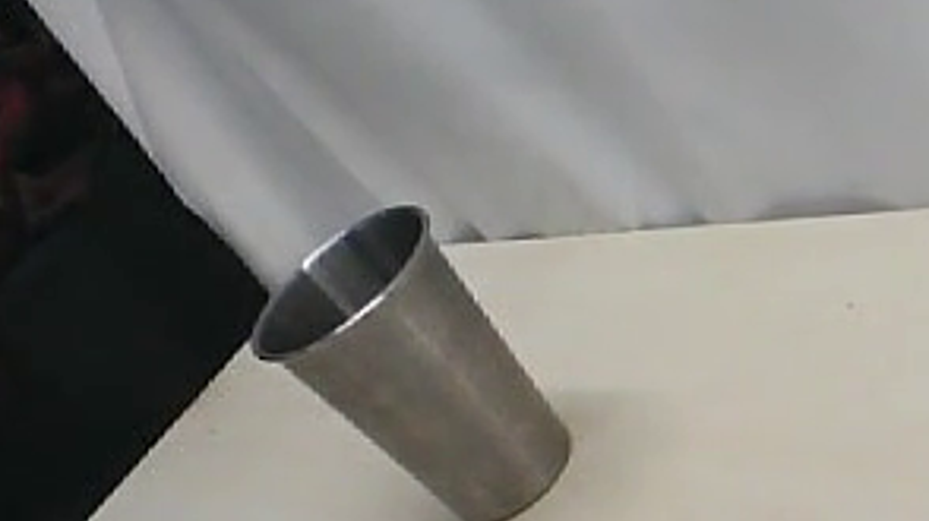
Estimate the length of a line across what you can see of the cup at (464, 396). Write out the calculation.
Physical span ≈ 14.1 cm
Endpoints: (310, 256), (554, 477)
Apparent span = √((554 − 310)² + (477 − 256)²) = 329 px
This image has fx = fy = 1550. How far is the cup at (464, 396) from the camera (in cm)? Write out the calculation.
Depth = focal length × physical span ÷ apparent span = 1550 × 14.1 ÷ 329 = 66.4 cm
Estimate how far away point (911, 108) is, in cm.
64.0
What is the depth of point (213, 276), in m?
1.005
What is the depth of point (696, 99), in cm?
70.1
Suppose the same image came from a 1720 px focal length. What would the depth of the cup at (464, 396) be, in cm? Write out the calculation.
Depth = focal length × physical span ÷ apparent span = 1720 × 14.1 ÷ 329 = 73.7 cm
